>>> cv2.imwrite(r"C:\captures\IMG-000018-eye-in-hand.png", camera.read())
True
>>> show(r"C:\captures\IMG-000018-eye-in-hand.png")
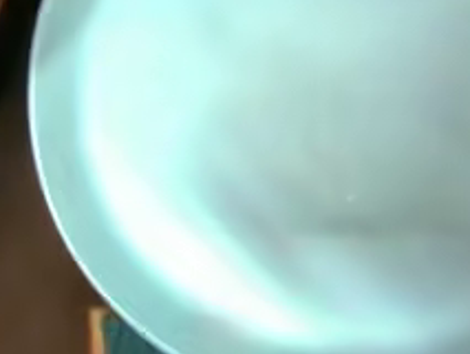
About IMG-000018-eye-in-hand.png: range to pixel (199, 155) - 211 millimetres
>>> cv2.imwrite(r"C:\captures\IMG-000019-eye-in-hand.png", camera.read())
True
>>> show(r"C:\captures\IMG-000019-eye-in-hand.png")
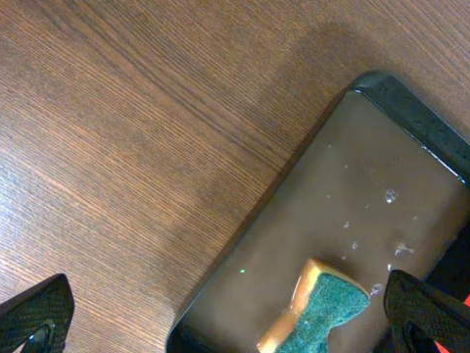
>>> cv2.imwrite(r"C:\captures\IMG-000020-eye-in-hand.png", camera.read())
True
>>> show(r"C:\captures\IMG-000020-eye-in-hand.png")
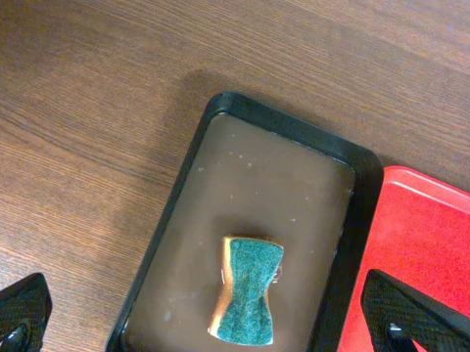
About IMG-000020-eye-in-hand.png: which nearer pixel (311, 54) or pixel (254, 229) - pixel (254, 229)
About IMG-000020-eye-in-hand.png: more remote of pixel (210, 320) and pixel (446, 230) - pixel (446, 230)
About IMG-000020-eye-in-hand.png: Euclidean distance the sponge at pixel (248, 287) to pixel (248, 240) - 41 millimetres
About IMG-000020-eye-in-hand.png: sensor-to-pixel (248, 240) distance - 292 millimetres
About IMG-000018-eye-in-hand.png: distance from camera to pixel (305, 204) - 222 millimetres
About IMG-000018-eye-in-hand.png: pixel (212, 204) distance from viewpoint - 219 millimetres
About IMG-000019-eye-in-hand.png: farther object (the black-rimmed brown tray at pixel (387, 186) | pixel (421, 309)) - the black-rimmed brown tray at pixel (387, 186)
